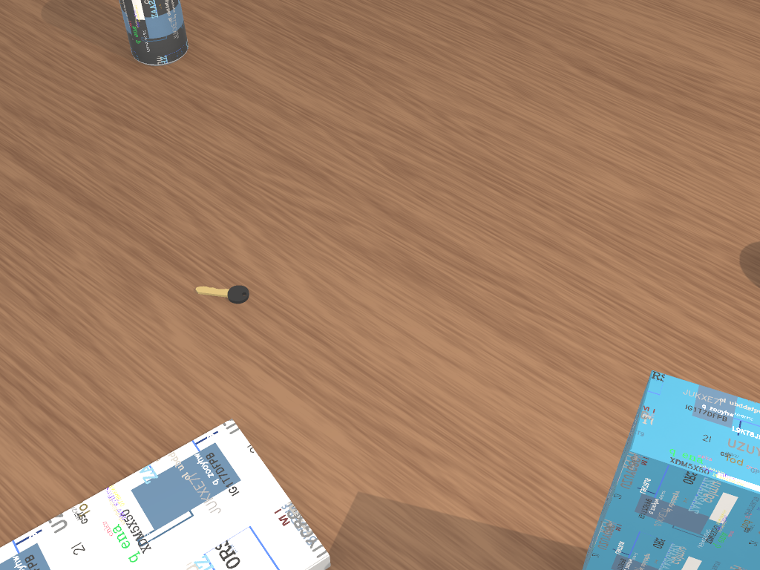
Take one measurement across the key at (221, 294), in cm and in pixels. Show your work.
Actual span: about 4.3 cm
Endpoints: (201, 294), (249, 294)
Apparent span = 249 - 201 = 48 px
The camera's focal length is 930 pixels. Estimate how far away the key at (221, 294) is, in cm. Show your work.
Depth = focal length * actual span / apparent span = 930 * 4.3 / 48 = 83.3 cm
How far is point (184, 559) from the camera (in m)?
0.660
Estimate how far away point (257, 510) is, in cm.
68.5
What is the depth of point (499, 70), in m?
1.073
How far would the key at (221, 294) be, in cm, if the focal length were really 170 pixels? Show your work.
Depth = focal length * actual span / apparent span = 170 * 4.3 / 48 = 15.2 cm
